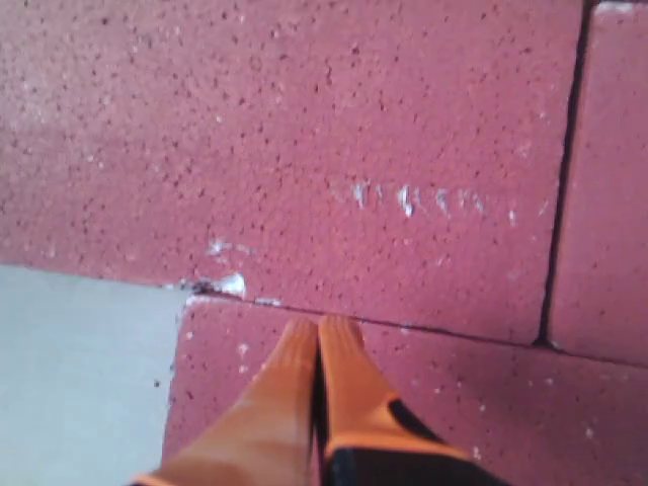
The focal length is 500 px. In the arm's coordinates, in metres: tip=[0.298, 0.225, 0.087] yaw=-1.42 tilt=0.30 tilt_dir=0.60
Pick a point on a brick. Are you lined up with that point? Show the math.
Brick: pixel (599, 308)
Where the gripper would land: (338, 300)
Error right in the picture ≈ 0.085 m
Error up in the picture ≈ 0.002 m
Picture right, in the arm's axes = (cos(yaw), sin(yaw)) = (cos(-1.42), sin(-1.42)) = (0.150, -0.989)
Picture up, in the arm's axes = (-sin(yaw), cos(yaw)) = (0.989, 0.150)
Move = error right × picture right + error up × picture up = 0.085 × (0.150, -0.989) + 0.002 × (0.989, 0.150) = (0.015, -0.084) m
New position = tip + move = (0.298, 0.225) + (0.015, -0.084) = (0.313, 0.141) m
Length of the move = √(0.015² + (-0.084)²) = 0.085 m
Lined up (within 0.02 m)? 0.085 ≥ 0.02, so no
